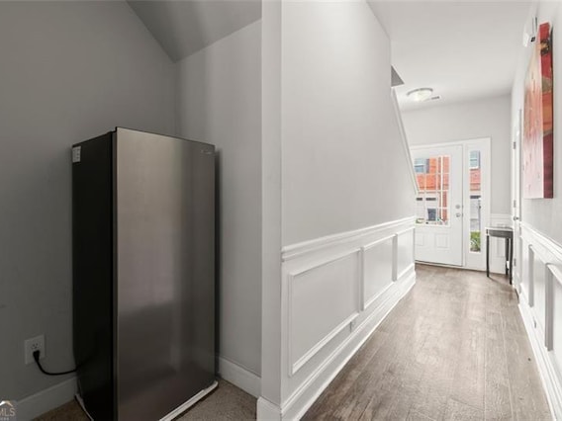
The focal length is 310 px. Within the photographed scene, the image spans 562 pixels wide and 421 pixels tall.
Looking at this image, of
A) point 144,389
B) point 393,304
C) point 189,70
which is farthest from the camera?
point 393,304

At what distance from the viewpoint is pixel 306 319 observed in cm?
162

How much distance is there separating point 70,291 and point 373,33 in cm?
282

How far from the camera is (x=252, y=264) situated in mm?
1733

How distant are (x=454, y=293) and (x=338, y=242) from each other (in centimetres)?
235

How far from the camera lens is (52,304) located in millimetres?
1587

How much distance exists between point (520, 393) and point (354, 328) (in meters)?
0.92

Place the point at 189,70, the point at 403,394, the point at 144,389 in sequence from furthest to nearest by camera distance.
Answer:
the point at 189,70
the point at 403,394
the point at 144,389

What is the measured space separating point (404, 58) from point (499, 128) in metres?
2.19

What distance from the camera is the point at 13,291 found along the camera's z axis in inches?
57.1

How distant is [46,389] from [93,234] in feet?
2.83

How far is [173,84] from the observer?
214 cm

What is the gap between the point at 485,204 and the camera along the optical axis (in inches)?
182

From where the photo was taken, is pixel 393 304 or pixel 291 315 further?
pixel 393 304

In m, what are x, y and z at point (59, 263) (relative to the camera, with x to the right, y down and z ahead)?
(-1.19, 0.28, 1.62)

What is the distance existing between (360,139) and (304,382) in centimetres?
163

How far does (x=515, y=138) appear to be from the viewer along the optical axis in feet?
11.9

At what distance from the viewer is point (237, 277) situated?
1.80m

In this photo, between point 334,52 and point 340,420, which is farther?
point 334,52

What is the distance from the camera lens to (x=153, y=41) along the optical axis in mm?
2016

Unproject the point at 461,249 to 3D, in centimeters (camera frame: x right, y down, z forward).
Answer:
(272, 59, 476)

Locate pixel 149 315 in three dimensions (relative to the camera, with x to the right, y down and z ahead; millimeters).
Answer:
(-617, 495, 1430)

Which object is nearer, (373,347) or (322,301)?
(322,301)
